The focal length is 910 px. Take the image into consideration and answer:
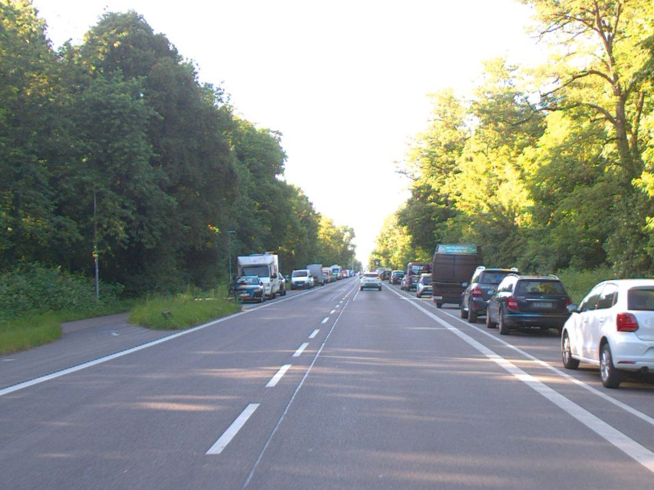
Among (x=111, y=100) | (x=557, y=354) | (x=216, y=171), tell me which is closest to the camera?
(x=557, y=354)

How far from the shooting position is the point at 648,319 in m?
12.0

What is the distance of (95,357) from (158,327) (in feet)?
29.4

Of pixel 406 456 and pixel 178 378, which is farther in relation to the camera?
pixel 178 378

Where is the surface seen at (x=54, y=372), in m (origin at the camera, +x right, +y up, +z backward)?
(-4.58, -2.04, -15.61)

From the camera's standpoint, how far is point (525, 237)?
206 feet

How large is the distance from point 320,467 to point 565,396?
16.7 ft

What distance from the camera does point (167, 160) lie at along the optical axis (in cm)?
5053

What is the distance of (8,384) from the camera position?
13802 mm

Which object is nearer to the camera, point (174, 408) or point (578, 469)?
point (578, 469)

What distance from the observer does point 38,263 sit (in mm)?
43951

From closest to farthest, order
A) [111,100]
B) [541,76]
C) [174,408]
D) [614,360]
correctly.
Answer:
[174,408], [614,360], [541,76], [111,100]

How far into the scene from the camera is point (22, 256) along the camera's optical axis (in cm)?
3899

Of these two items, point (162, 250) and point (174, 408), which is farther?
point (162, 250)

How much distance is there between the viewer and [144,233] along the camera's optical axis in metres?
45.3

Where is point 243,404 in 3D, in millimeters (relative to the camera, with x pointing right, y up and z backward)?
(-955, -1751, -10574)

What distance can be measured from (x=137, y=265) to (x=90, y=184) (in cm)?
1003

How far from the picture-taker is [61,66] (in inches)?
1506

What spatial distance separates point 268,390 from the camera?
11.8 metres

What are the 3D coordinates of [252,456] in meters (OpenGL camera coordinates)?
(-0.62, -1.68, -7.61)

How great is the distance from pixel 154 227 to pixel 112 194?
4186mm

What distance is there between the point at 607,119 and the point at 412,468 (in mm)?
34427

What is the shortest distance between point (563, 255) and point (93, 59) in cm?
2840
